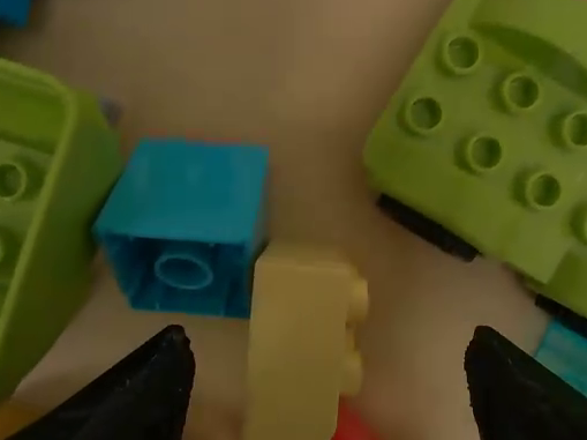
distance from fingertips to the hollow teal block near <180, 226> ... 4.0 cm
gripper move toward the green toy car near <516, 148> ... 4.5 cm right, 3.4 cm up, 2.9 cm forward
shift to point the fingers at the pale yellow plastic block near <310, 298> ... 0.3 cm left, 1.2 cm up
sensor-to-pale yellow plastic block near <310, 298> distance ... 9.2 cm
